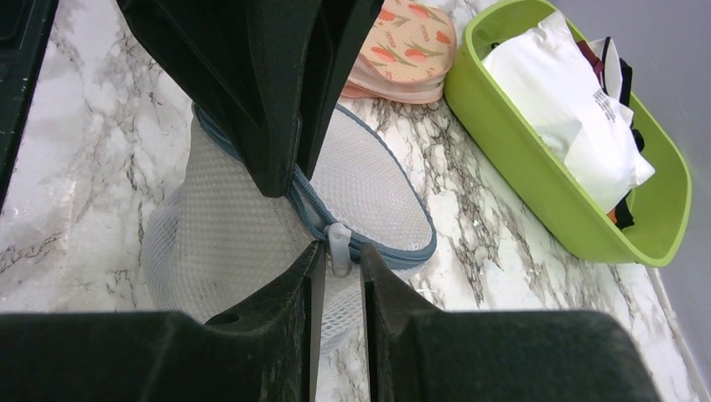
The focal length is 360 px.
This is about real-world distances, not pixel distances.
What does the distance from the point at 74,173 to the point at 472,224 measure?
1.184ft

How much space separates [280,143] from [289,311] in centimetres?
6.2

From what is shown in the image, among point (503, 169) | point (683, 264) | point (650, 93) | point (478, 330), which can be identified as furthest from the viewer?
point (650, 93)

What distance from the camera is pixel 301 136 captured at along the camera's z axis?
0.132 meters

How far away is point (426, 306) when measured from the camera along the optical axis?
3.18 inches

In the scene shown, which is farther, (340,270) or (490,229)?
(490,229)

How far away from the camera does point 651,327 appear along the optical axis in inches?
18.44

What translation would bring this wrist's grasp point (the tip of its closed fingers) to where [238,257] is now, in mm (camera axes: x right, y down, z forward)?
(-48, 6, 16)

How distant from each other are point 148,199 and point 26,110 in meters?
0.104

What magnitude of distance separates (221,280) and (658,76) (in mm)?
692

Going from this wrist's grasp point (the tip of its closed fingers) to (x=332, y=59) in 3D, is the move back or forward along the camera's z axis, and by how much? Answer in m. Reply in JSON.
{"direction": "back", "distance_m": 0.041}

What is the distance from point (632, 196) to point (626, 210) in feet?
0.165

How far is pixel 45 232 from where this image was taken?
9.25 inches

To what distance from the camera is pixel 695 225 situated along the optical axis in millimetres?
503

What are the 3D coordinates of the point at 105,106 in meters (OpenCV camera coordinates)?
(-0.198, -0.076, 0.282)

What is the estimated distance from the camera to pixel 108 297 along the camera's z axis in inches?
9.28

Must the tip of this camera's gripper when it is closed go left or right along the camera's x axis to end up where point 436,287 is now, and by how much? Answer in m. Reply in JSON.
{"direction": "right", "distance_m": 0.082}

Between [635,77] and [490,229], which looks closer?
[490,229]

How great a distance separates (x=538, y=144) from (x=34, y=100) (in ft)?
1.435

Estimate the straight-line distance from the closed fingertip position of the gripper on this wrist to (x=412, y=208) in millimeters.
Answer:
88

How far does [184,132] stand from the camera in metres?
0.302

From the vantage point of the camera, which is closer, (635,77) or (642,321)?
(642,321)

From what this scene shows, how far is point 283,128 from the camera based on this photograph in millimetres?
117

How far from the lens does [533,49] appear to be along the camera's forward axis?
444mm

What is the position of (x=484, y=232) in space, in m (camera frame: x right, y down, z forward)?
(0.140, 0.032, 0.403)

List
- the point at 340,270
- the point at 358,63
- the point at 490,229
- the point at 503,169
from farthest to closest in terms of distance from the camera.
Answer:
the point at 503,169 → the point at 490,229 → the point at 358,63 → the point at 340,270

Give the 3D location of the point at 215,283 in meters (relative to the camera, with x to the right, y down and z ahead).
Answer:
(-0.068, 0.038, 0.172)
